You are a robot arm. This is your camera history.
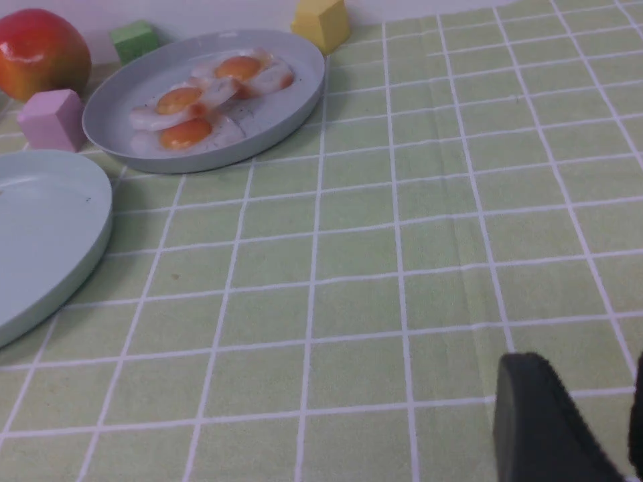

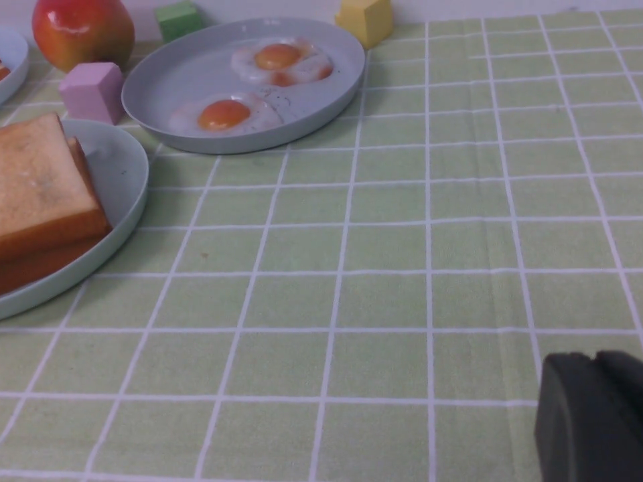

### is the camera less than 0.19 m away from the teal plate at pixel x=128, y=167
no

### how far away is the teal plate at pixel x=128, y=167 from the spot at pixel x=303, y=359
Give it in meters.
0.211

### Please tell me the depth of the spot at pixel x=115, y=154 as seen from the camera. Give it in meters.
0.436

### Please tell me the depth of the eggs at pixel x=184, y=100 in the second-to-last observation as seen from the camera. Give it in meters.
0.465

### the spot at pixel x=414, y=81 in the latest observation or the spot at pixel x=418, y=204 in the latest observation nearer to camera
spot at pixel x=418, y=204 in the latest observation

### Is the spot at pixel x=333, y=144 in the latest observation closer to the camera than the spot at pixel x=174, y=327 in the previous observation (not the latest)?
no

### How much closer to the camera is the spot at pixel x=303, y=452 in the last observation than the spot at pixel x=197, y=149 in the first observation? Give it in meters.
0.178

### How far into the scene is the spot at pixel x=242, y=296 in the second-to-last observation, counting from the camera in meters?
0.332

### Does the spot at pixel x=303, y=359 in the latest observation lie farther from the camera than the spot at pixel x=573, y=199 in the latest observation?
no

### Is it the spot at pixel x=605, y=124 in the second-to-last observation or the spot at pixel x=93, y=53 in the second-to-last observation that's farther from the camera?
spot at pixel x=93, y=53 in the second-to-last observation

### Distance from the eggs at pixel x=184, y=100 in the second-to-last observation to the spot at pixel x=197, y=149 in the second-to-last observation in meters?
0.054

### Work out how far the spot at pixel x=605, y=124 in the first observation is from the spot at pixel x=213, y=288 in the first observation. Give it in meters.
0.262

